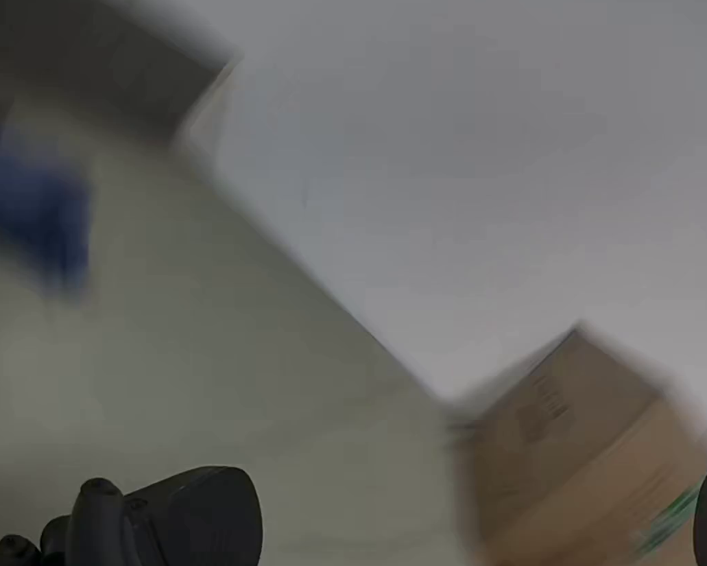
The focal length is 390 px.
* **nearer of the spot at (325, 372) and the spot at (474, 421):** the spot at (325, 372)
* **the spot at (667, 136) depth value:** 950 mm
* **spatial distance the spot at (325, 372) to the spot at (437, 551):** 422 mm
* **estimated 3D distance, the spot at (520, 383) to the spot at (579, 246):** 488 mm
